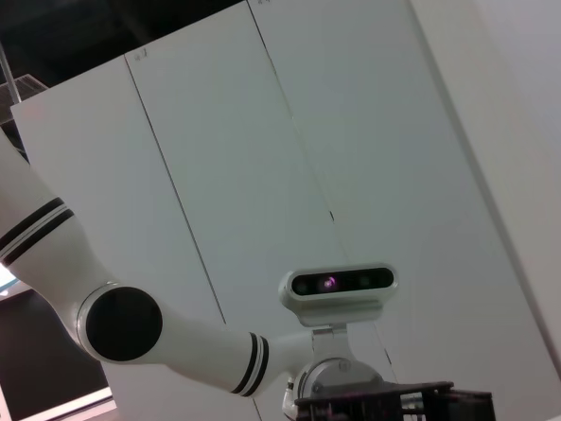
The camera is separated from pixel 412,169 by 4.7 ft.
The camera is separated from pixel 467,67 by 3.9 ft.
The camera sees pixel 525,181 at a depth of 3.6 ft.
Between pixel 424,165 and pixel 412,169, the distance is 0.1 ft.
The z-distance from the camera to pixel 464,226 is 4.6 ft.
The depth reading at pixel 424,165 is 4.7 ft.
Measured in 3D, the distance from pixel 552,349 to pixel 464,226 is 1.1 ft.
